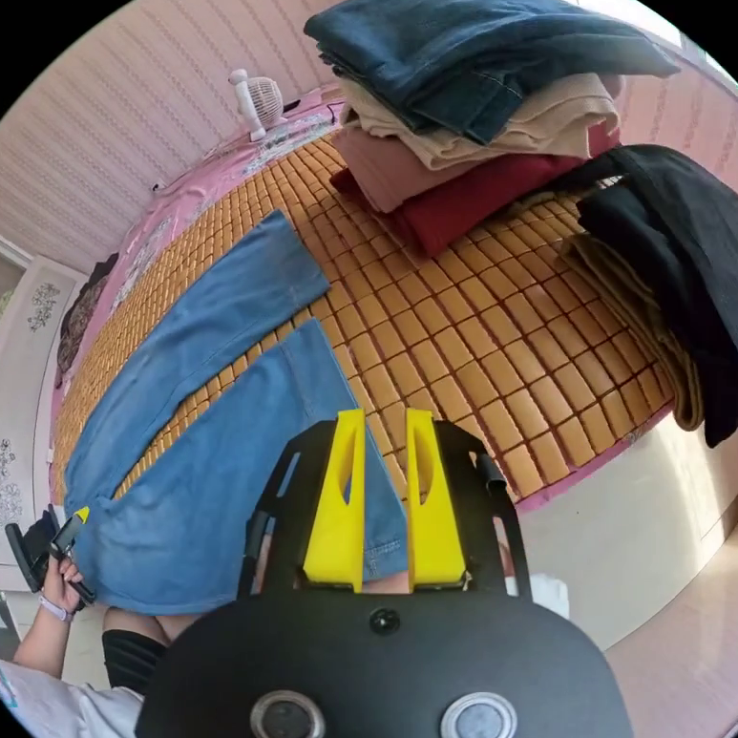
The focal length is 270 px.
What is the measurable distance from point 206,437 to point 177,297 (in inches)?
13.35

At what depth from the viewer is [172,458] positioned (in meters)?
0.298

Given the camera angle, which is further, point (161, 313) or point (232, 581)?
point (161, 313)

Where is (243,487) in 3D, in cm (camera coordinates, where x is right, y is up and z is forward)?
(-13.3, -11.8, 24.5)

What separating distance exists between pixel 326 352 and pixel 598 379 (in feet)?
0.824

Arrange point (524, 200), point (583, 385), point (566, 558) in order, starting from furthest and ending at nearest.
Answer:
point (566, 558) > point (524, 200) > point (583, 385)

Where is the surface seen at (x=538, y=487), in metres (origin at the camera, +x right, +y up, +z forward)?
(0.131, -0.087, 0.165)

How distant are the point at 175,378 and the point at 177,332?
0.306 feet

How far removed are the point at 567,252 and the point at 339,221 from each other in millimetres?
285

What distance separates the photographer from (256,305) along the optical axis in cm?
33.1

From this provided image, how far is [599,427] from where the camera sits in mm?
162

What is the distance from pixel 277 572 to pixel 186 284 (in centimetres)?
56.9

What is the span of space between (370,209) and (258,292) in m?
0.185

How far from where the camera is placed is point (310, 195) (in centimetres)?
41.2

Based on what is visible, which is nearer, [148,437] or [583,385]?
[583,385]

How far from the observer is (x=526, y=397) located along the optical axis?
0.191 m

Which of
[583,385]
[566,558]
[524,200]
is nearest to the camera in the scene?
[583,385]

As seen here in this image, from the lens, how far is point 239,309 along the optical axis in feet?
1.118

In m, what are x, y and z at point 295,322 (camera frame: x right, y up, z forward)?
(-0.084, 0.054, 0.300)

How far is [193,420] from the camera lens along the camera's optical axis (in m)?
0.307

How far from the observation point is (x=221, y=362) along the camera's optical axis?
318 millimetres

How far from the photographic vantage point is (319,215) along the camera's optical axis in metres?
0.377

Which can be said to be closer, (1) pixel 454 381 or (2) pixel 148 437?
(1) pixel 454 381
